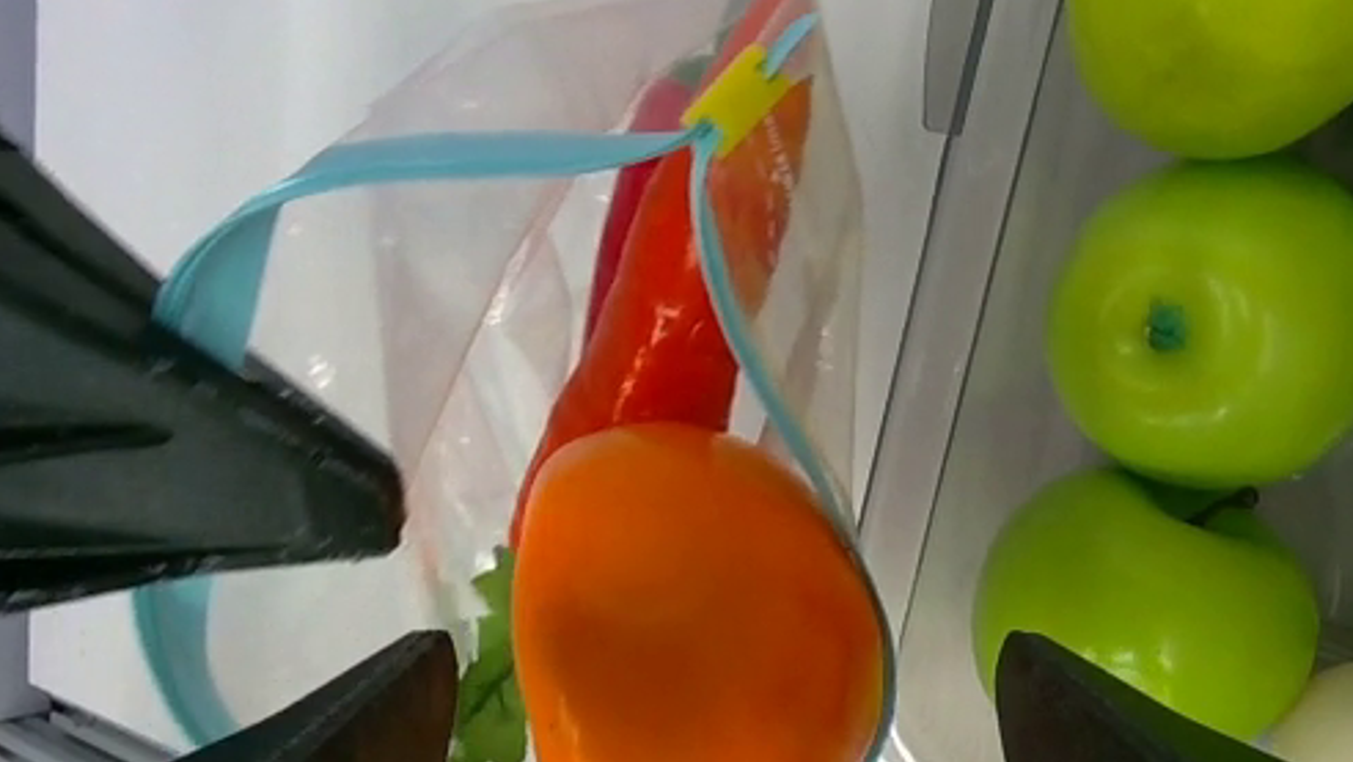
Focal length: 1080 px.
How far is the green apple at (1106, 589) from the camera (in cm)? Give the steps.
Actual size ≈ 7.8 cm
Endpoints: (984, 566), (1319, 631)
Apparent size = √((1319 - 984)² + (631 - 566)²) = 341 px
Distance from the camera = focal length · actual size / apparent size = 1080 · 7.8 / 341 = 24.7 cm
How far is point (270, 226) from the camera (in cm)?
16.1
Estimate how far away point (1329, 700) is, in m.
0.246
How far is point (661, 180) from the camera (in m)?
0.167
